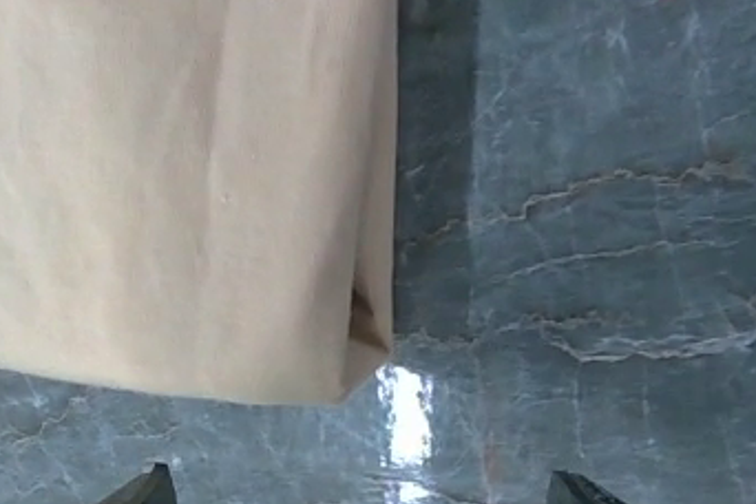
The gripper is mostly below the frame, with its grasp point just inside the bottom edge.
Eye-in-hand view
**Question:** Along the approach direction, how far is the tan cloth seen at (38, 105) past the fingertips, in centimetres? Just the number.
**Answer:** 6.5

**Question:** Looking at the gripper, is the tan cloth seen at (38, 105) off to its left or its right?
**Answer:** left

